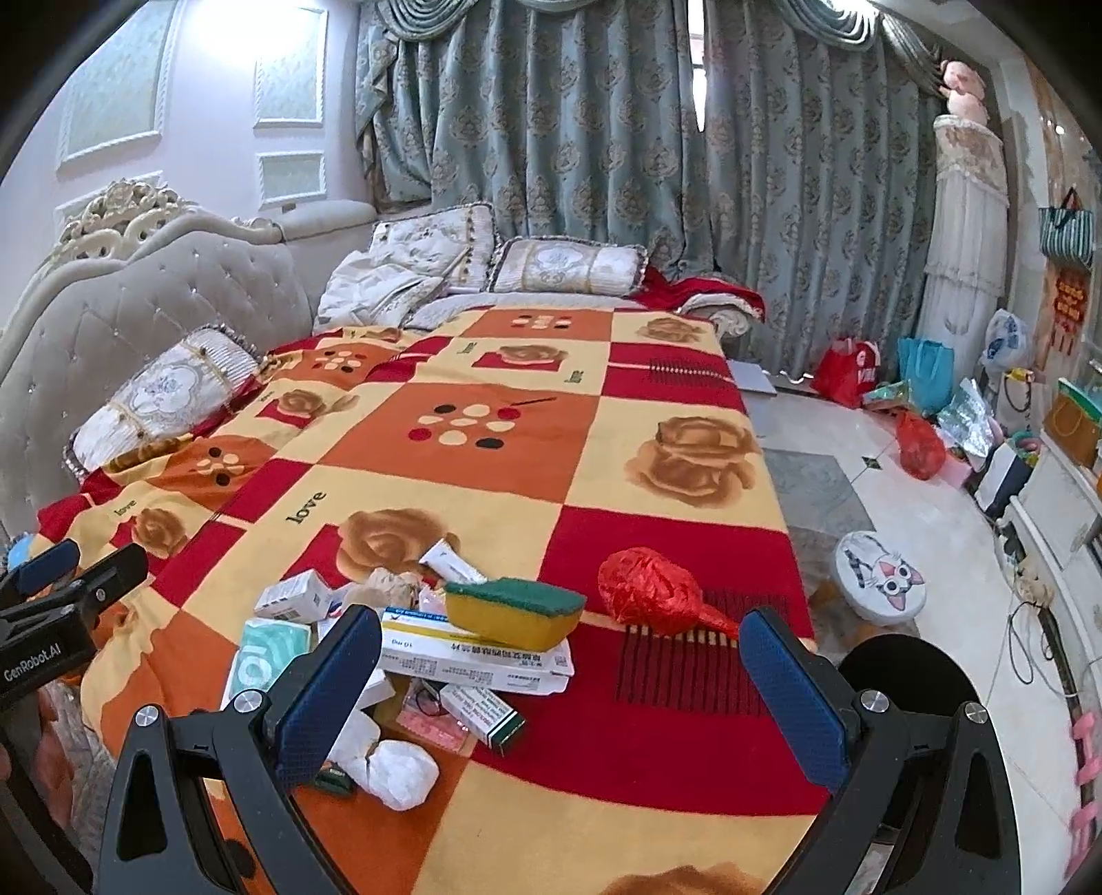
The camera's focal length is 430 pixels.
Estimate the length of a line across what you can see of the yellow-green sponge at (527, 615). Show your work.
True size ≈ 7.6 cm
Opposite edges: (446, 602), (577, 624)
Size in pixels = √((577 - 446)² + (624 - 602)²) = 133 px
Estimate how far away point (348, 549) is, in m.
0.380
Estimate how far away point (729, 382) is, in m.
0.691
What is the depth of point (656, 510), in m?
0.417
